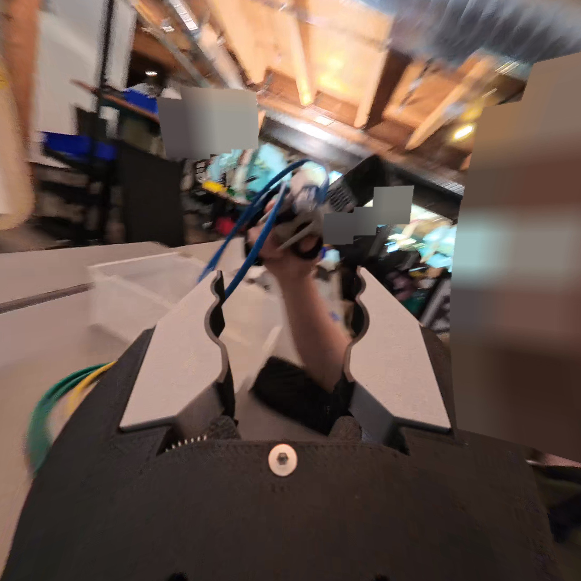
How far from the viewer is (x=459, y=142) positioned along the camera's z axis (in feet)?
16.246

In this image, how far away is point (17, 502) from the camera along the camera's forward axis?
0.643ft

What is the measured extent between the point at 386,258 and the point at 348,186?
2244mm

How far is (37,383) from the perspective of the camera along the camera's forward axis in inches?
11.16

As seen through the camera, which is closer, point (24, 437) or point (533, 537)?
point (533, 537)

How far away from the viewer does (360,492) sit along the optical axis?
0.150 ft

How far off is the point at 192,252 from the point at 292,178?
0.919 metres

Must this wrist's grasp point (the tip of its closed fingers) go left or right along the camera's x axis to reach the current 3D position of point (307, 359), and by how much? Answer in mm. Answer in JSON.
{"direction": "right", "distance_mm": 31}

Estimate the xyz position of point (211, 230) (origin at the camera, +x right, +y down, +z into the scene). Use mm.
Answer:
(-1490, -1130, 4608)

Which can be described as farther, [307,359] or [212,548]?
[307,359]

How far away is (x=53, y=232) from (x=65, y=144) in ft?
2.308

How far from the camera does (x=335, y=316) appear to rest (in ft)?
3.314

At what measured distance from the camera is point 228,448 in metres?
0.052

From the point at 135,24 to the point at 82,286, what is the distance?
749.0 cm

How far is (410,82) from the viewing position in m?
3.933

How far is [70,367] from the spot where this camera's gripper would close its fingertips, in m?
0.350

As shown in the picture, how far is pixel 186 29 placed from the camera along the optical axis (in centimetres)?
357.4

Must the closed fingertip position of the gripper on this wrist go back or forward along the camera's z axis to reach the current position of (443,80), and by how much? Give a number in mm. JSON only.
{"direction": "forward", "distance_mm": 3435}

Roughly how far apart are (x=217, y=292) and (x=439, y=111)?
17.703 feet

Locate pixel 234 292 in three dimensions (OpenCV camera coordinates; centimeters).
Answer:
(-13.0, 0.5, 57.1)

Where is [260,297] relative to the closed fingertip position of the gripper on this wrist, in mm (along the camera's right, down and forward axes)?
(-67, 30, 403)

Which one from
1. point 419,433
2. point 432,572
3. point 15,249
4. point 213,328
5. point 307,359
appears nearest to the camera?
point 432,572

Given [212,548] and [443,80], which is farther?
[443,80]

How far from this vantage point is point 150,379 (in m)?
0.071

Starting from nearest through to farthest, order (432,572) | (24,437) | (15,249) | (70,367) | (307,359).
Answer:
1. (432,572)
2. (24,437)
3. (70,367)
4. (307,359)
5. (15,249)

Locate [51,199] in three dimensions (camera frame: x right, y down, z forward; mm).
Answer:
(-2798, -1067, 2852)

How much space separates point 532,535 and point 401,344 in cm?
4.6
